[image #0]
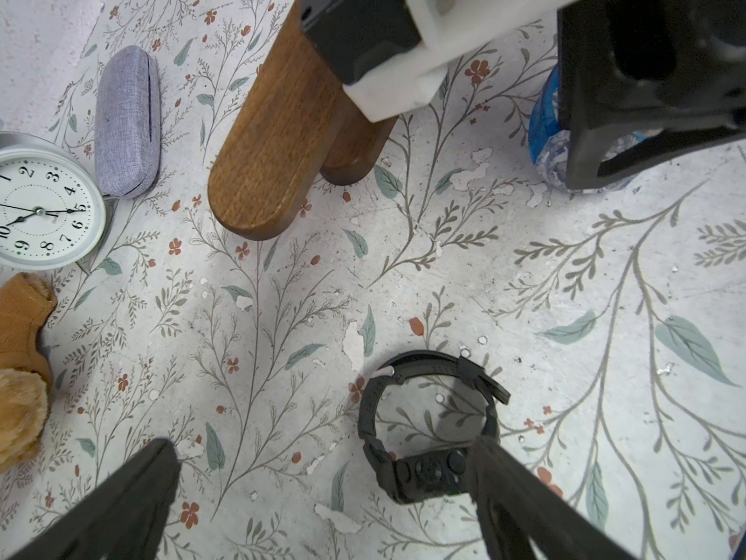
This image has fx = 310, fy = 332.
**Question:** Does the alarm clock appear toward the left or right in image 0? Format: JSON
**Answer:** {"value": "left"}

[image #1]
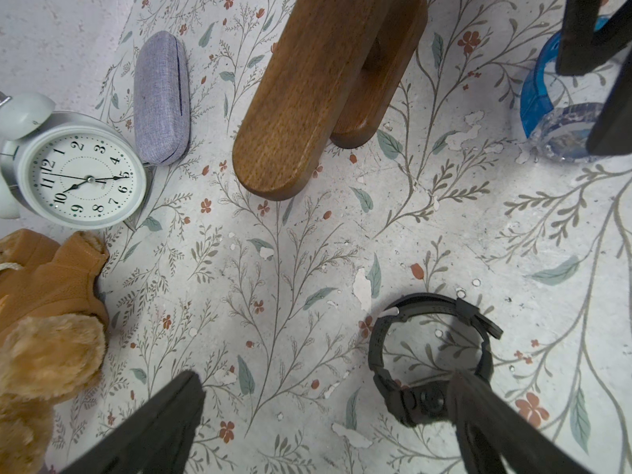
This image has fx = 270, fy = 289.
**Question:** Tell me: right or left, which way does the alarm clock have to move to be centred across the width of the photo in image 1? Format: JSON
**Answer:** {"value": "right"}

